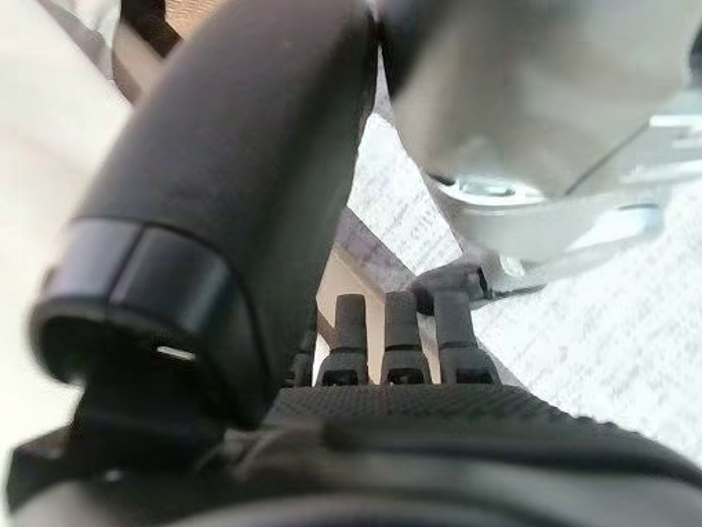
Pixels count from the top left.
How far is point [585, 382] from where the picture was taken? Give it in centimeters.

around 58.7 cm

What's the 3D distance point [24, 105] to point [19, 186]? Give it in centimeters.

around 11.1 cm

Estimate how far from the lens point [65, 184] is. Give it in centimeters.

around 40.2 cm

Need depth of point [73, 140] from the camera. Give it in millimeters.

around 437 mm

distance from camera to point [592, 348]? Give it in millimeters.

around 589 mm

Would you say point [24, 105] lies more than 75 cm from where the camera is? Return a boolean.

false

